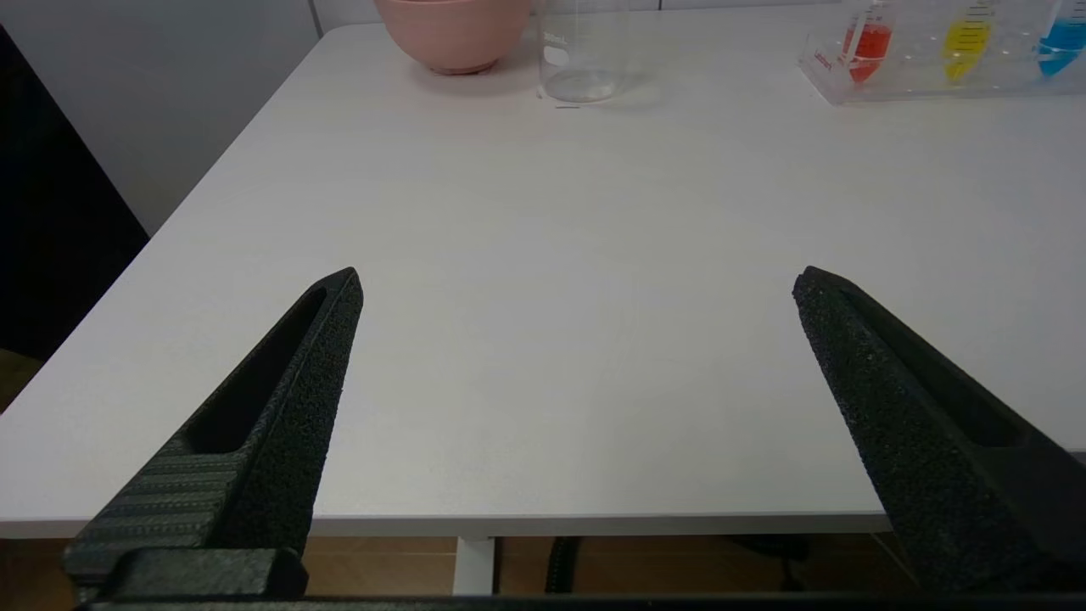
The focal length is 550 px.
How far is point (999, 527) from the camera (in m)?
0.07
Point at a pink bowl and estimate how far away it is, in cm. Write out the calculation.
Location: (454, 32)
Endpoints: (392, 37), (519, 37)
Size in the image = 519 - 392 = 127 px
True size ≈ 11.3 cm
Distance from the camera = focal length × true size / size in the image = 550 × 11.3 / 127 = 48.9 cm
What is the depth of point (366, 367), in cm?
27.5
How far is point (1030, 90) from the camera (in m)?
0.43
